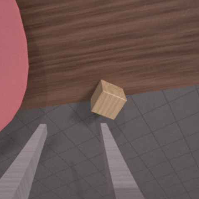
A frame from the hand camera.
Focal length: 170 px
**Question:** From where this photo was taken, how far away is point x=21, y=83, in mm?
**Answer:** Looks like 155 millimeters.

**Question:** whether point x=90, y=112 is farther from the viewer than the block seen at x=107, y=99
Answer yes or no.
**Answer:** Yes

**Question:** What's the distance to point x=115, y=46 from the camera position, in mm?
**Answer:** Somewhere near 164 millimeters.

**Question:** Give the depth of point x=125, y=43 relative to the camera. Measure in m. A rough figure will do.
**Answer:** 0.16 meters or so.

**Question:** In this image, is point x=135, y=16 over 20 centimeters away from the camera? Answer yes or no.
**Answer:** No

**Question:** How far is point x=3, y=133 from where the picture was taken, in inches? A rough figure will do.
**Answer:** That's 8 inches.

